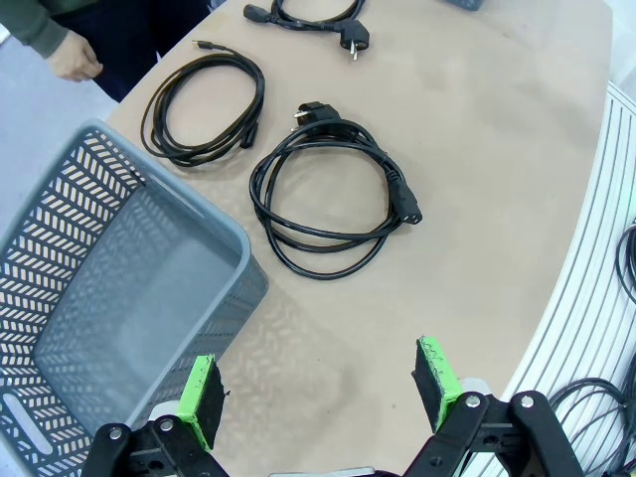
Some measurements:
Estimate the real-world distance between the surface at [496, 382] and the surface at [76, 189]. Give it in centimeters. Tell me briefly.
Approximately 47.0 centimetres.

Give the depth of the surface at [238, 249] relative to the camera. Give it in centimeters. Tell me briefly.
Maybe 32.8 centimetres.

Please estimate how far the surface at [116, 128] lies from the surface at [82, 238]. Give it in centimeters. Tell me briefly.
Roughly 16.3 centimetres.

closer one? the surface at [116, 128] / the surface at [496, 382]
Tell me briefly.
The surface at [496, 382] is closest.

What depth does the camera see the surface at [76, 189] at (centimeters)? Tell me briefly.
29.7 centimetres or so.

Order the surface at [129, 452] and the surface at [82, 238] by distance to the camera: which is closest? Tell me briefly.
Looks like the surface at [129, 452].

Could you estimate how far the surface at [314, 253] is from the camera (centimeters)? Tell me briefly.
That's 35.7 centimetres.

